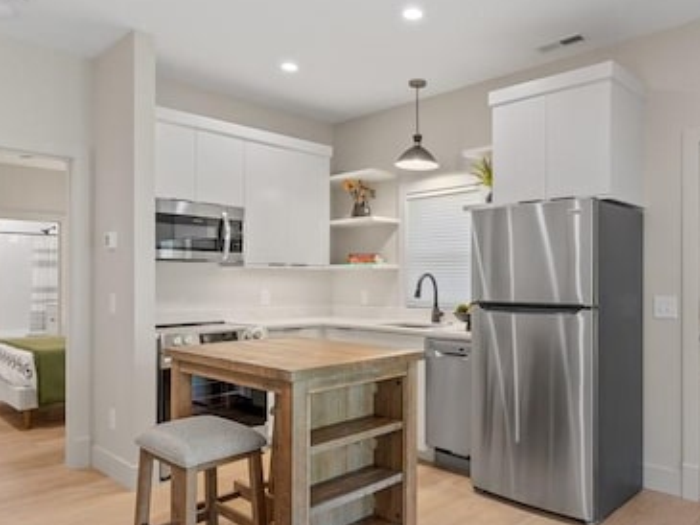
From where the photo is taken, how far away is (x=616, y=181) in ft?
9.94

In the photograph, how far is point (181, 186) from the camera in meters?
4.29

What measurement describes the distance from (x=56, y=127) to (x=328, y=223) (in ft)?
6.99

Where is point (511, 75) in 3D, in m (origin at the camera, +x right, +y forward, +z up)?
(1.18, 4.15, 1.36)

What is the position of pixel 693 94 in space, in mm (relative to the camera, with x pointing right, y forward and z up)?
(1968, 3134, 962)

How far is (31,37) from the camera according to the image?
3922 mm

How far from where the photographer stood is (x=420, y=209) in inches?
192

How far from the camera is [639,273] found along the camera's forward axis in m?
3.27

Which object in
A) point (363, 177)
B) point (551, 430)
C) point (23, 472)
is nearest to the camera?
point (551, 430)

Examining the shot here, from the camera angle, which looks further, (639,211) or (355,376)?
(639,211)

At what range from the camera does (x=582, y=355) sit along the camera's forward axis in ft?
9.43

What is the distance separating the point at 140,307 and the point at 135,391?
1.68 ft

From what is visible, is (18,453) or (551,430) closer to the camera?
(551,430)

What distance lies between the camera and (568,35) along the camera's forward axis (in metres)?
3.45

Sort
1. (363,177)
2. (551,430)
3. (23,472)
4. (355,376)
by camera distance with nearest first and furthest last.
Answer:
1. (355,376)
2. (551,430)
3. (23,472)
4. (363,177)

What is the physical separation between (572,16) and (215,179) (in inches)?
106

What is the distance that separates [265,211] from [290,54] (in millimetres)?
1300

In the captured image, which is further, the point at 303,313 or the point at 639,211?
the point at 303,313

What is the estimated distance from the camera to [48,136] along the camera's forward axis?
13.4 feet

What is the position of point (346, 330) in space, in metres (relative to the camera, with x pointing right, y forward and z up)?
(-0.01, 4.53, -0.53)

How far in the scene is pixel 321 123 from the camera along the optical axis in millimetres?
5613

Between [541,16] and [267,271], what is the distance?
3.07m

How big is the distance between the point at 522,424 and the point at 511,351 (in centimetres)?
41
